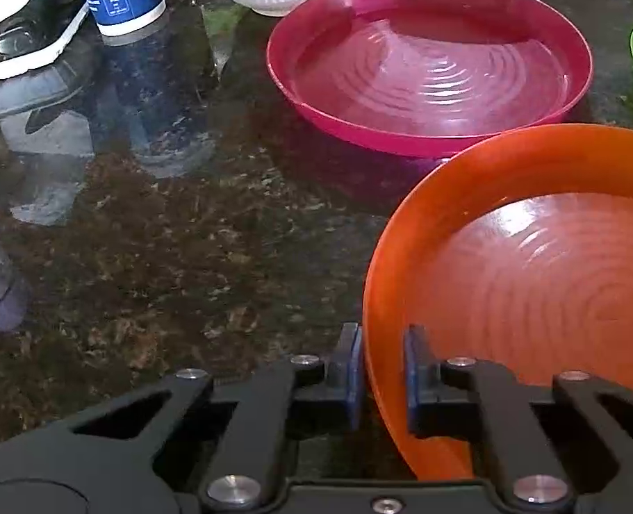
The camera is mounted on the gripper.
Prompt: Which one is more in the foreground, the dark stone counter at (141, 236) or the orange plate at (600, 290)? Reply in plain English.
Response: It's the orange plate.

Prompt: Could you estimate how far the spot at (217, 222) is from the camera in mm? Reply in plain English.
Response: Roughly 232 millimeters from the viewpoint.

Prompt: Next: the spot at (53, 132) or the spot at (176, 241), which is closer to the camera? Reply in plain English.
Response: The spot at (176, 241) sits closer.

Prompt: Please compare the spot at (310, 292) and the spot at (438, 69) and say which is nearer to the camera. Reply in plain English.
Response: The spot at (310, 292) is closest.

